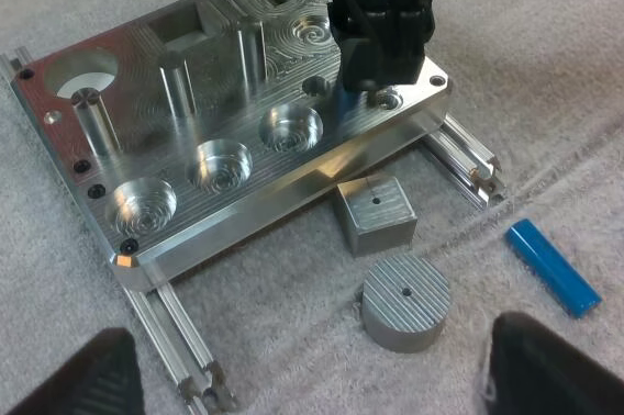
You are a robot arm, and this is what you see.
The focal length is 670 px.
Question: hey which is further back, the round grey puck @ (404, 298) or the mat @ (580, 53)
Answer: The mat.

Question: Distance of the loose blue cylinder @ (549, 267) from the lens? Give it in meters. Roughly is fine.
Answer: Approximately 0.40 m.

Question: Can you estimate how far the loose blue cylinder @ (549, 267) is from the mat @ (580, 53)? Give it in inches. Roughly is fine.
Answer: Approximately 8 in.

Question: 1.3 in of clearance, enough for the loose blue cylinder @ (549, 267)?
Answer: Yes.

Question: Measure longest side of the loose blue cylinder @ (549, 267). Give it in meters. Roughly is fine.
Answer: Approximately 0.07 m.

